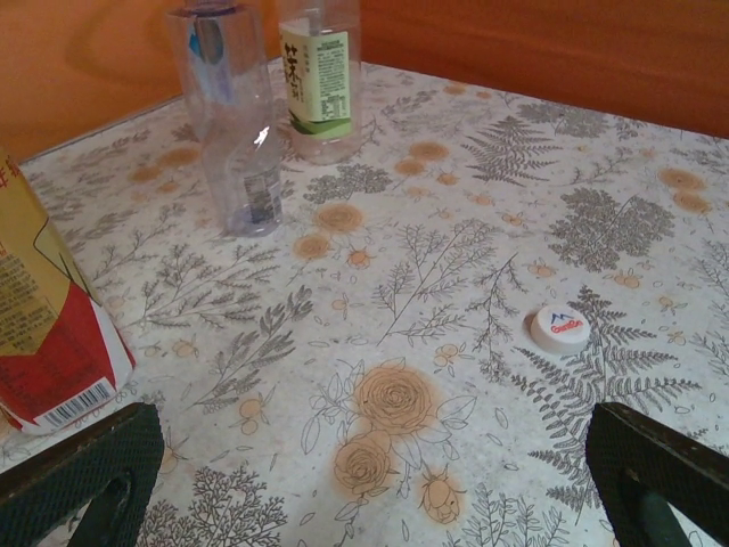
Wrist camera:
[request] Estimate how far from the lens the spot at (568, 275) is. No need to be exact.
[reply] 32 centimeters.
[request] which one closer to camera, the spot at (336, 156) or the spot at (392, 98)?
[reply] The spot at (336, 156).
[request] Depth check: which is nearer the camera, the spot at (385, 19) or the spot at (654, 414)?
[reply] The spot at (654, 414).
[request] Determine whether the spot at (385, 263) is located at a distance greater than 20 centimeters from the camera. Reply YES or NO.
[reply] YES.
